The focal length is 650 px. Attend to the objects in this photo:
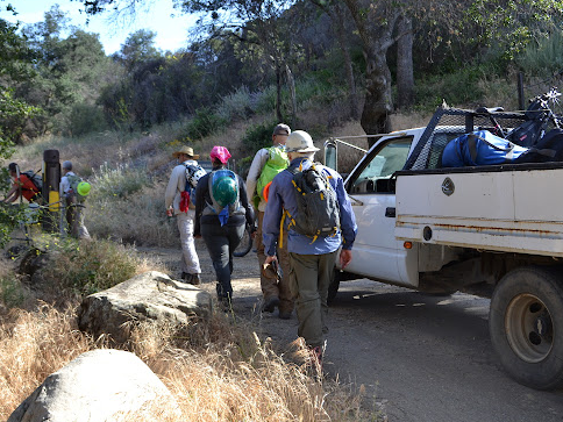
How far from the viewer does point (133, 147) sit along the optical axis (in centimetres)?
3001

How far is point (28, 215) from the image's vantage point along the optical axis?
29.2ft

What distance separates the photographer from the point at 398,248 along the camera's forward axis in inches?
250

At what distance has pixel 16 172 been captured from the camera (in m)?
11.7

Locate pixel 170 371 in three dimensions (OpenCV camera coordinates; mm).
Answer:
(-835, 1208, 4965)

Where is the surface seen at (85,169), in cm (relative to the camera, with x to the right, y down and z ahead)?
(-851, -182, 2864)

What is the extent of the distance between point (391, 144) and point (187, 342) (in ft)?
10.0

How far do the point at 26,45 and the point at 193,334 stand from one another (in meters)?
6.19

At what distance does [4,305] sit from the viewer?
7099mm

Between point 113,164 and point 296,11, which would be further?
point 113,164

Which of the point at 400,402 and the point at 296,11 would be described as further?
the point at 296,11

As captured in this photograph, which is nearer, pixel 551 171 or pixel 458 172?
pixel 551 171

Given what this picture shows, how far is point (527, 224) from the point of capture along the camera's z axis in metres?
4.59

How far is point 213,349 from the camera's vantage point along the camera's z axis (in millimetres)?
5506

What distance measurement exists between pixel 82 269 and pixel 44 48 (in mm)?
41526

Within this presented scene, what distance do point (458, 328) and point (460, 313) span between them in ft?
2.20

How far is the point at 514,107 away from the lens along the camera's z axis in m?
15.2

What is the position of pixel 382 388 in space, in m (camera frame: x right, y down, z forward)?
(0.78, 1.37, 5.06)

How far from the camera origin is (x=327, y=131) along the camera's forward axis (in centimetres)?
1980

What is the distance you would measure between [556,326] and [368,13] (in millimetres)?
9651

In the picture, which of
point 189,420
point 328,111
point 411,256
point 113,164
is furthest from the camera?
point 113,164

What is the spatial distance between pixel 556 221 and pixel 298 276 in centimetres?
199

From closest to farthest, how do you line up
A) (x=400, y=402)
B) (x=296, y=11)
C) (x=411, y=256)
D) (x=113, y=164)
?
(x=400, y=402), (x=411, y=256), (x=296, y=11), (x=113, y=164)
